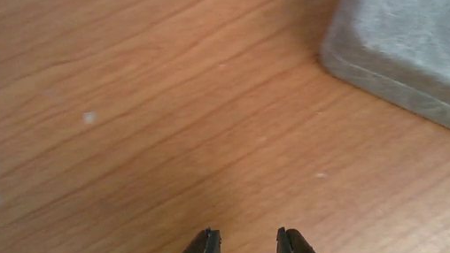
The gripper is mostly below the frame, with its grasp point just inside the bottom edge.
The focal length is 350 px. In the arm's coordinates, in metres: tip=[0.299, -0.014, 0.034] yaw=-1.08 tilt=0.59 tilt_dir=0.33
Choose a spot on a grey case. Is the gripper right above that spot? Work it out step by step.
Grey case: at (429, 33)
Going straight down, the gripper lands at: (240, 235)
Gap right in the picture ≈ 0.053 m
Gap up in the picture ≈ 0.063 m
Picture right, in the arm's axes = (cos(yaw), sin(yaw)) = (cos(-1.08), sin(-1.08)) = (0.471, -0.882)
Picture up, in the arm's axes = (-sin(yaw), cos(yaw)) = (0.882, 0.471)
Move = gap right * picture right + gap up * picture up = 0.053 * (0.471, -0.882) + 0.063 * (0.882, 0.471) = (0.081, -0.017) m
Target = tip + move = (0.299, -0.014) + (0.081, -0.017) = (0.380, -0.031) m
Distance to move = sqrt(0.081^2 + (-0.017)^2) = 0.083 m
Lined up (within 0.02 m)? 0.083 >= 0.02, so no
